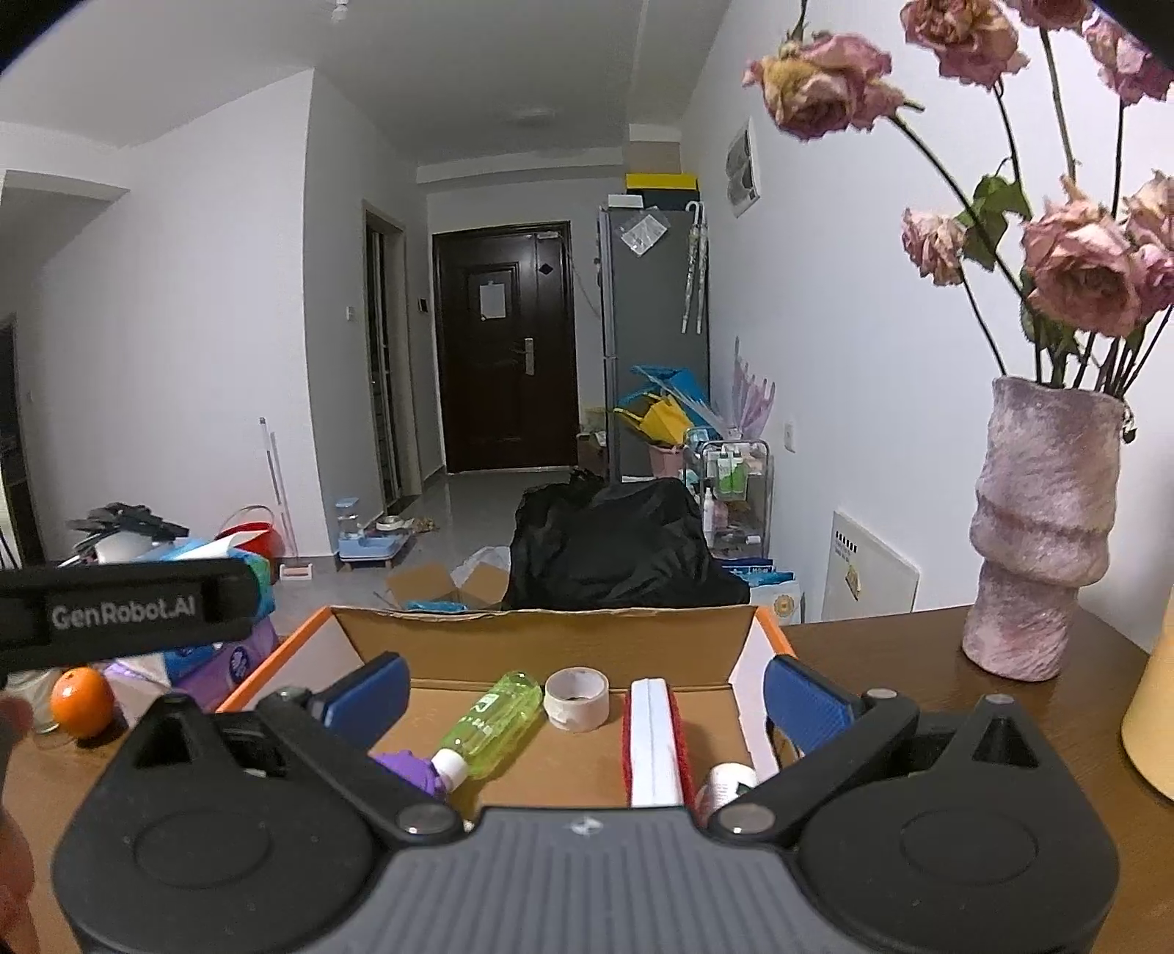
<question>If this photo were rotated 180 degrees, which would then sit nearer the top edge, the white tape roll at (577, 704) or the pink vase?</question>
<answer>the white tape roll</answer>
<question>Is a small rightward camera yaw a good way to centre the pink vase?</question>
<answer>yes</answer>
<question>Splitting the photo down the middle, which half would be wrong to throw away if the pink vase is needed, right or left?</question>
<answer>right</answer>
